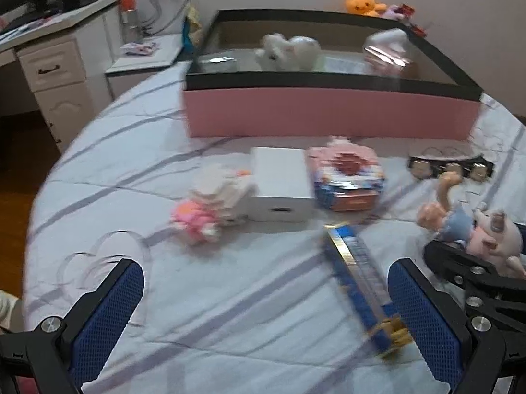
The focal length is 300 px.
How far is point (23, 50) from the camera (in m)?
0.753
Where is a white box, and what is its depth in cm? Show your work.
Pixel: (280, 182)
Edges: (254, 183), (312, 186)
Size in pixels = √((312 - 254)² + (186 - 183)²) = 58 px
Physical size ≈ 3.5 cm
Depth = focal length × physical size / size in pixels = 300 × 3.5 / 58 = 18.1 cm
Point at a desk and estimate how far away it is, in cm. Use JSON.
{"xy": [44, 72], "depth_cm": 83.6}
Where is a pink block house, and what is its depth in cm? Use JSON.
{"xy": [344, 175], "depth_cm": 18.4}
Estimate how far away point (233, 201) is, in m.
0.163
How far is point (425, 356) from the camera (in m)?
0.070
